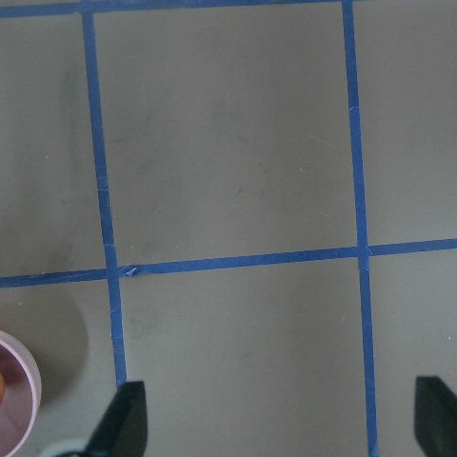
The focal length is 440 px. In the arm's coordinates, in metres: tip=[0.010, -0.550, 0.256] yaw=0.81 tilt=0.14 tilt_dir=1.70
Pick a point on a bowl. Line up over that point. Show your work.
Bowl: pixel (23, 367)
Spot straight below the gripper: (237, 292)
Error right in the image ≈ -0.175 m
Error up in the image ≈ -0.048 m
Image right, in the arm's axes = (cos(yaw), sin(yaw)) = (cos(0.81), sin(0.81)) = (0.689, 0.724)
Image up, in the arm's axes = (-sin(yaw), cos(yaw)) = (-0.724, 0.689)
Move = error right × image right + error up × image up = -0.175 × (0.689, 0.724) + (-0.048) × (-0.724, 0.689) = (-0.086, -0.160) m
Target = tip + move = (0.010, -0.550) + (-0.086, -0.160) = (-0.076, -0.710) m
Distance to move = √((-0.086)² + (-0.160)²) = 0.182 m
Lined up before the move (within 0.02 m)? 0.182 ≥ 0.02, so no
